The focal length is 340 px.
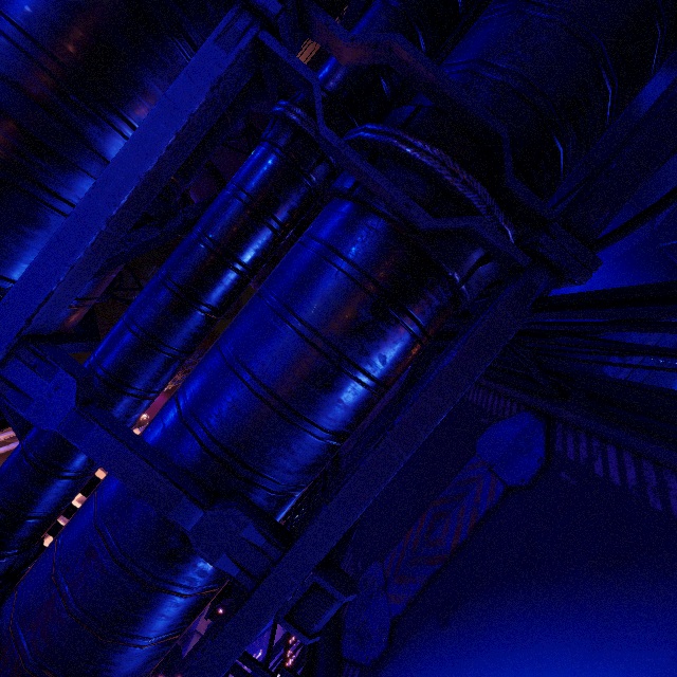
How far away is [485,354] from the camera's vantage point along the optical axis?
6.36ft

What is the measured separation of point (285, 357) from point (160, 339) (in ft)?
4.70

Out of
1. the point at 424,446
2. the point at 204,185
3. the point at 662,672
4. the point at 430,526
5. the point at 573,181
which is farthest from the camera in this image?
the point at 204,185

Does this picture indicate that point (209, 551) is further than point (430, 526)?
No

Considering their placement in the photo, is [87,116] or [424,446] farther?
[424,446]

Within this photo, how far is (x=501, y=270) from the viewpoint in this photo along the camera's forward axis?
7.76 ft

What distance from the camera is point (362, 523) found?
507 centimetres

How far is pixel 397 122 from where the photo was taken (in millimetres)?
2301

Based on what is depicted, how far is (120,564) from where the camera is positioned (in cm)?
227

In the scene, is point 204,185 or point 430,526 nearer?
point 430,526

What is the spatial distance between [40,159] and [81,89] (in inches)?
20.9

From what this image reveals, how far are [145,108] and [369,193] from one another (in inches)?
68.8

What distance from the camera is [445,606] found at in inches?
111

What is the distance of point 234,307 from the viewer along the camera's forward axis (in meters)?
70.6

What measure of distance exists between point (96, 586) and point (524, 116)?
164 inches

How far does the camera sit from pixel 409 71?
6.46 feet

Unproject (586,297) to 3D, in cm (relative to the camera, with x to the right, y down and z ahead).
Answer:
(110, -18, 151)

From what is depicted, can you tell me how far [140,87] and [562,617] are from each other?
440 centimetres

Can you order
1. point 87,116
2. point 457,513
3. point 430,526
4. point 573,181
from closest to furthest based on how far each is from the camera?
point 87,116
point 457,513
point 430,526
point 573,181

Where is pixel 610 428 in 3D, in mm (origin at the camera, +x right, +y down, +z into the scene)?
(2032, 675, 2525)

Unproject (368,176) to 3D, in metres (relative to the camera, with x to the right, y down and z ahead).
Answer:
(0.17, -0.92, 1.91)

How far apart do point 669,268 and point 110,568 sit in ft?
72.4

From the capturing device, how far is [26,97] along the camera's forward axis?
1977 millimetres
